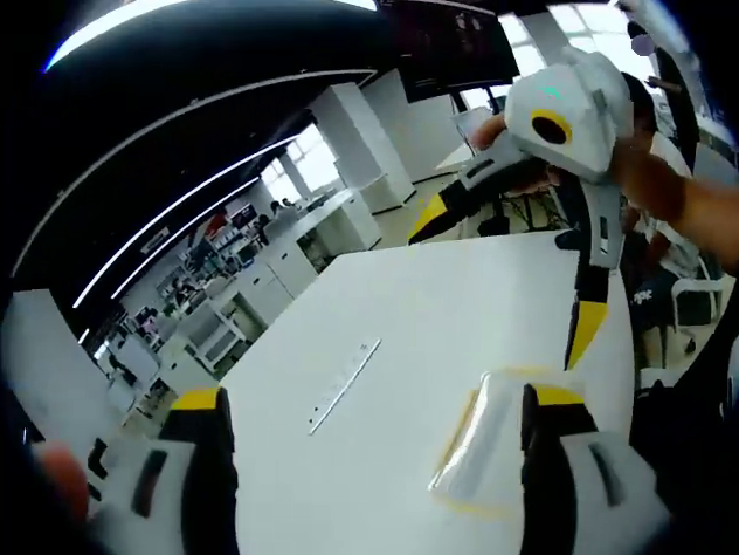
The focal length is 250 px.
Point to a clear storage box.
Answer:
(483, 451)

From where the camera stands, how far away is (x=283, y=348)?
80.4 cm

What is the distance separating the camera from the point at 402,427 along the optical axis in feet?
1.240

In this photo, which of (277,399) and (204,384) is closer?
(277,399)

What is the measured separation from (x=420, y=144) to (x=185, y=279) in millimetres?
6049

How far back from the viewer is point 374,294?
80.3 centimetres

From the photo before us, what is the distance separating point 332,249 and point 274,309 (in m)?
1.501

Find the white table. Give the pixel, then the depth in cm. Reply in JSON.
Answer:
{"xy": [380, 313], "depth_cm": 70.2}

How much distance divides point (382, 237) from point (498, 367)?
310.7 cm

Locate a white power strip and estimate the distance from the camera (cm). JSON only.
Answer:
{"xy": [345, 382], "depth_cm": 54.2}

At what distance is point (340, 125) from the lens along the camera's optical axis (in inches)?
145.24

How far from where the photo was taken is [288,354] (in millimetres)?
759

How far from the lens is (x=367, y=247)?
3.196m

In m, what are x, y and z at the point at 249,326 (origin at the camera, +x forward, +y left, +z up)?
(2.712, 1.459, -0.589)

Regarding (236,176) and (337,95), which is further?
(236,176)

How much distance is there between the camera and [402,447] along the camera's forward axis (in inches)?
13.47

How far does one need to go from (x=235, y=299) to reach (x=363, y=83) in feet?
15.261

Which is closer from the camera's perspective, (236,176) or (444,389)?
(444,389)

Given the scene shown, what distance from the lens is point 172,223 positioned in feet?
14.739

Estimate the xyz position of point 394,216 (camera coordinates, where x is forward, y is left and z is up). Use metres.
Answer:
(3.970, -0.412, 1.012)
